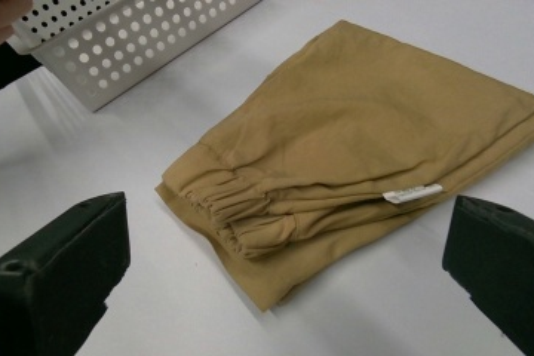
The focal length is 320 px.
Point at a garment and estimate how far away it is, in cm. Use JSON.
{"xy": [353, 149], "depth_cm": 20.9}
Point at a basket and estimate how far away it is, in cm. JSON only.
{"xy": [123, 45], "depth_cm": 32.7}
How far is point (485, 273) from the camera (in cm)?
7.4
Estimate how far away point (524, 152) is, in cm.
20.3
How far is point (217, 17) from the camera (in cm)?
38.1
